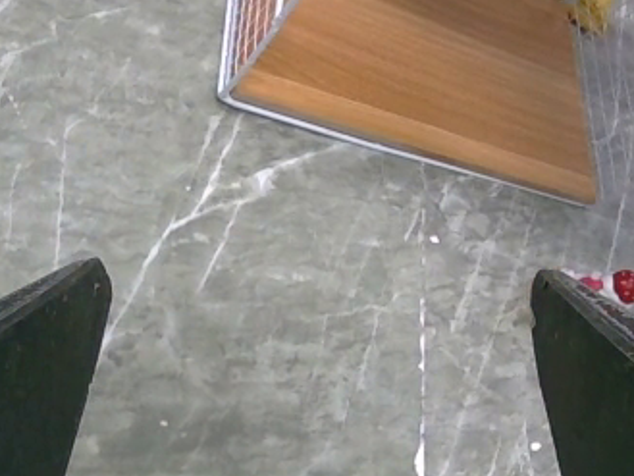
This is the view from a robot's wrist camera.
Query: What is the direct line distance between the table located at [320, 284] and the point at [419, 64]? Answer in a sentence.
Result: A string stretched from the table located at [320, 284] to the point at [419, 64] would measure 7.1 inches.
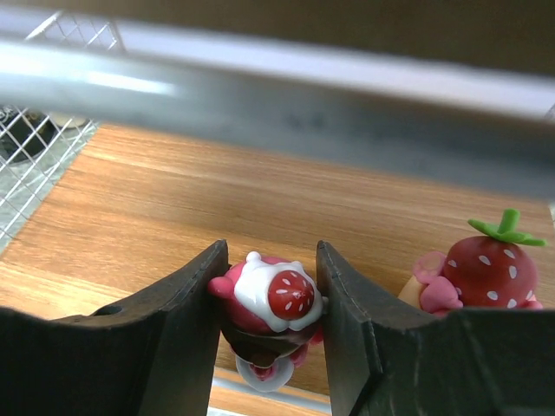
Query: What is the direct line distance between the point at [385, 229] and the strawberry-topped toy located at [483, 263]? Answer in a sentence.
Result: A string stretched from the point at [385, 229] to the strawberry-topped toy located at [483, 263] would measure 2.7 inches.
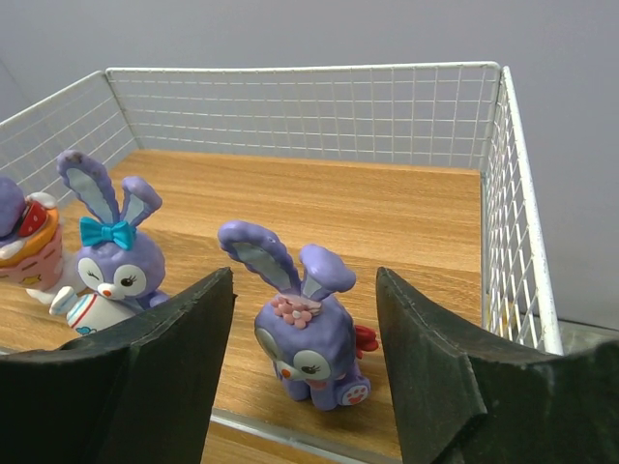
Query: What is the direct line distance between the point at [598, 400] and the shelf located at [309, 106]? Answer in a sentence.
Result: A string stretched from the point at [598, 400] to the shelf located at [309, 106] would measure 10.0 inches.
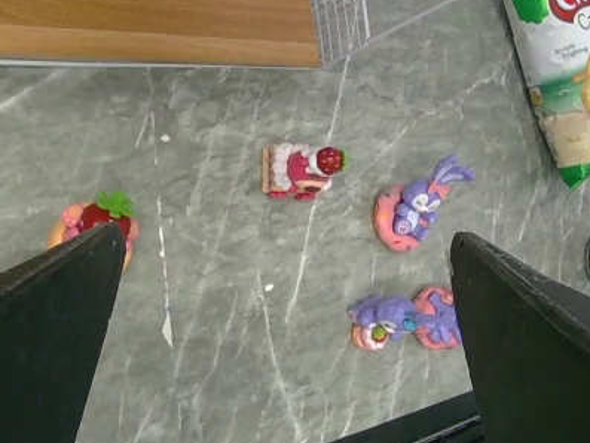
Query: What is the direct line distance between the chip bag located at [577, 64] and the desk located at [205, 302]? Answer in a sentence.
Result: A string stretched from the chip bag located at [577, 64] to the desk located at [205, 302] would measure 18.5 inches.
